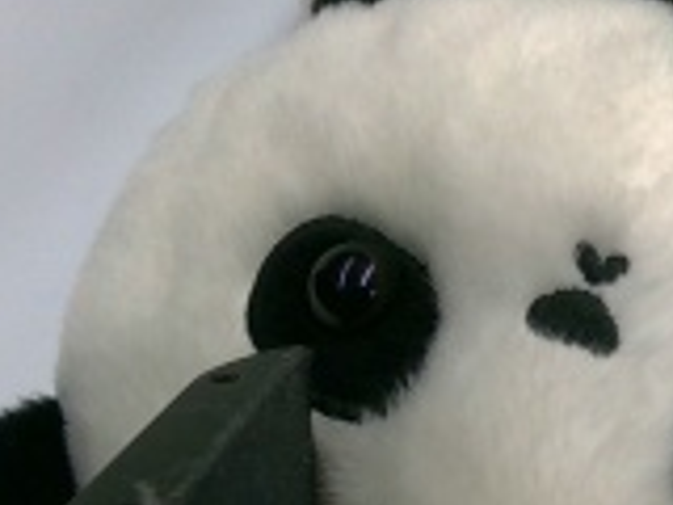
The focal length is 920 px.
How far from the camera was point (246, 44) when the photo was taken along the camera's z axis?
0.885ft

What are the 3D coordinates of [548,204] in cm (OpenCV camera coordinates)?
(2.2, -0.5, 9.5)

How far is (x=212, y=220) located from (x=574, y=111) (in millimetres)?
47

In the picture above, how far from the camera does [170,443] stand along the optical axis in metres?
0.075

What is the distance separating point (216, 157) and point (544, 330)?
49 mm

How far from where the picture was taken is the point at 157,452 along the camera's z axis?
74 millimetres

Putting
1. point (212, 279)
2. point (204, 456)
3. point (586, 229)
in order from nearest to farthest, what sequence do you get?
point (204, 456), point (586, 229), point (212, 279)

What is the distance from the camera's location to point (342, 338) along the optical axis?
102 mm

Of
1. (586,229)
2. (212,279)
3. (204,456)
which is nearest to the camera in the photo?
(204,456)

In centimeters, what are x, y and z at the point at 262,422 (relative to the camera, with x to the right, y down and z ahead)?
(-0.6, 1.5, 8.2)

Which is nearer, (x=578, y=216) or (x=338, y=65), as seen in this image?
(x=578, y=216)

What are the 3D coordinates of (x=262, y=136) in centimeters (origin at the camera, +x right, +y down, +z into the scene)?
(-0.8, -1.4, 11.8)

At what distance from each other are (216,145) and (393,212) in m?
0.028

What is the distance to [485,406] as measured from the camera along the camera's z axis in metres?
0.094

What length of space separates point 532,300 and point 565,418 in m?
0.013

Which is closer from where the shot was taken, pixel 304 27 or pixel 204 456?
pixel 204 456

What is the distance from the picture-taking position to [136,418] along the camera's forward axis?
4.30 inches

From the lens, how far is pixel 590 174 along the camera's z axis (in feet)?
0.309

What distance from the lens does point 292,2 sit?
0.916ft

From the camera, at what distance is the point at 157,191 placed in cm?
12.7

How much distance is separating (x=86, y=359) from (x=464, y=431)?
0.053m

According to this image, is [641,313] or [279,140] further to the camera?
[279,140]

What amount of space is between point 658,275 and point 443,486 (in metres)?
0.032
